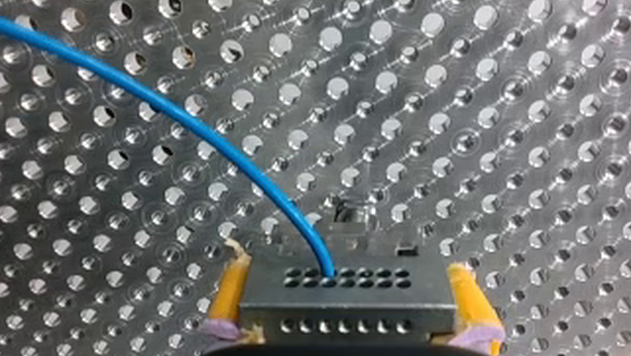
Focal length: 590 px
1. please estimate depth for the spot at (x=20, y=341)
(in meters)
around 0.311 meters
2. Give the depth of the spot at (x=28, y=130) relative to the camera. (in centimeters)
around 26.3 centimeters
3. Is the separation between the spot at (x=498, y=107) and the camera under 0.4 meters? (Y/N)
Y
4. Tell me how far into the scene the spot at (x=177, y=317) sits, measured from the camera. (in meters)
around 0.298 meters
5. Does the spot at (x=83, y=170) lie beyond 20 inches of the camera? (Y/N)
N
